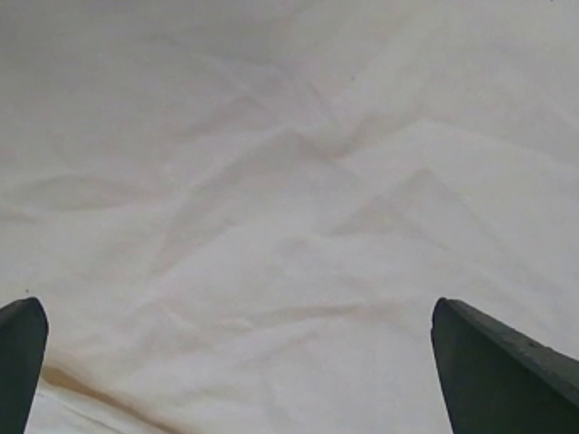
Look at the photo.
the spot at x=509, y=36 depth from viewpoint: 0.22 metres.
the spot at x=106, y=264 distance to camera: 0.22 metres.
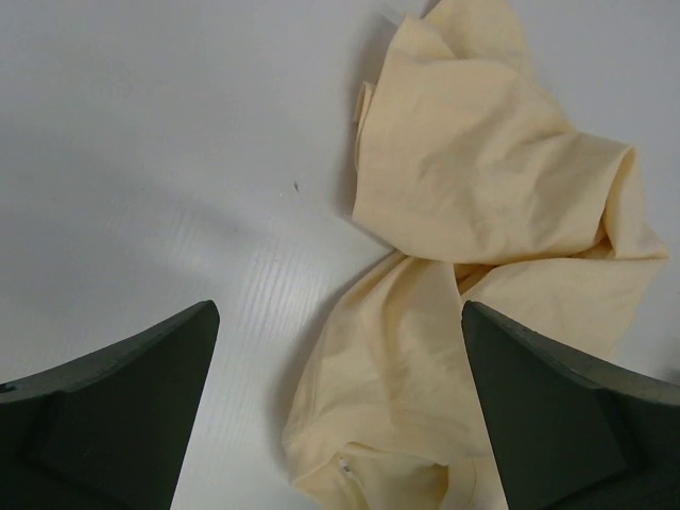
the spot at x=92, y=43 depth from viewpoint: 0.23 metres.
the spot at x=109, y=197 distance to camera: 0.24 metres.
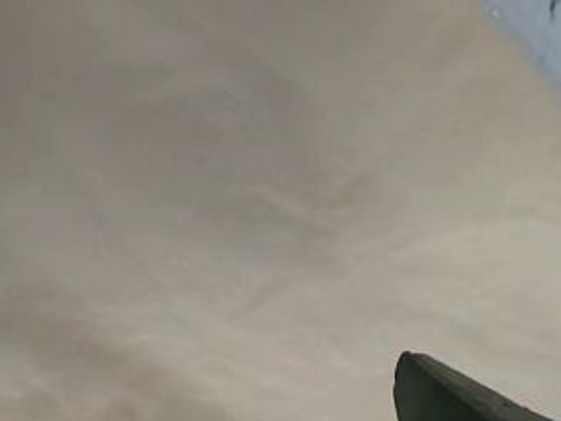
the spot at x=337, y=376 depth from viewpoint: 0.20 metres.
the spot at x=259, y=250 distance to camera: 0.17 metres.
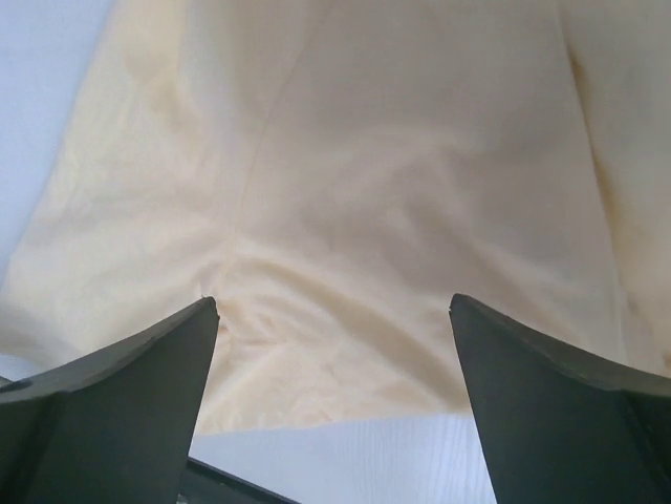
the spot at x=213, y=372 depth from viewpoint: 0.35 metres.
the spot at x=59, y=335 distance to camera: 0.44 metres.
